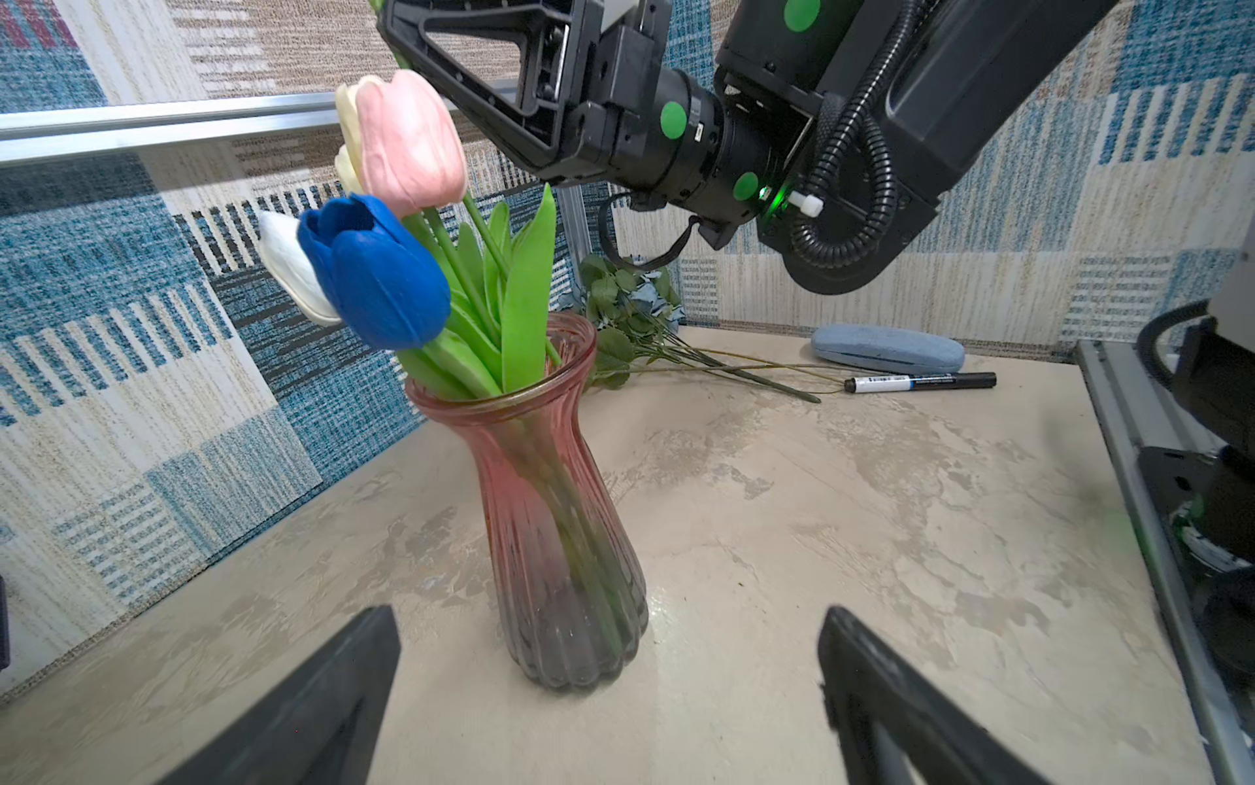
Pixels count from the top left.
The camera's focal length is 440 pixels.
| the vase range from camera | 10.0 in. |
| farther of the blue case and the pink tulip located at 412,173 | The blue case. |
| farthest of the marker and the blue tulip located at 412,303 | The marker. |
